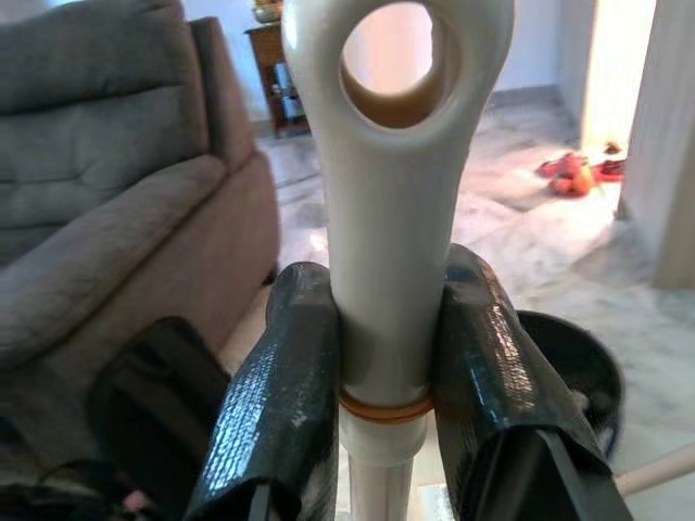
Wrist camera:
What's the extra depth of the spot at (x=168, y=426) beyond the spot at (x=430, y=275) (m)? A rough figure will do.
0.77m
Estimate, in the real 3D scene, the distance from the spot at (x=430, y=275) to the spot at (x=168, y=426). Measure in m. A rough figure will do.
0.91m
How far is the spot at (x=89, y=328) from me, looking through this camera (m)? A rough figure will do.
0.83m
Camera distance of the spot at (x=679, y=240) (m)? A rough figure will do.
1.11m
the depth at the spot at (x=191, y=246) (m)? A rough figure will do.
0.98m
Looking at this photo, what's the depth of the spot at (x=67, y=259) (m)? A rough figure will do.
0.83m
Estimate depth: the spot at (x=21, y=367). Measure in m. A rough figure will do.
0.79m
